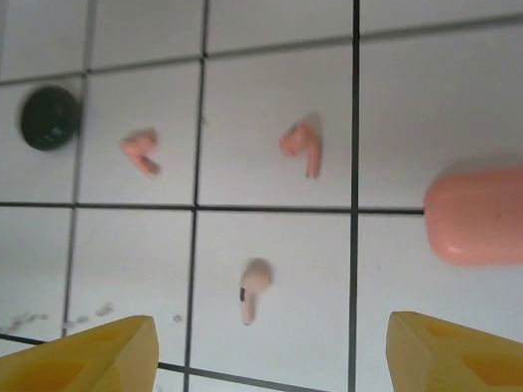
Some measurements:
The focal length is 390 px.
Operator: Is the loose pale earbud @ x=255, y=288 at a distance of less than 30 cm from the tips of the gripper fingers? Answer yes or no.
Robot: Yes.
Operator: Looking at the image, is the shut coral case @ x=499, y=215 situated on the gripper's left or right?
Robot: Right.
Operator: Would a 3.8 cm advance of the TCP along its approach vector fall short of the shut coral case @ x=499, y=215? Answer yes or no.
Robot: Yes.
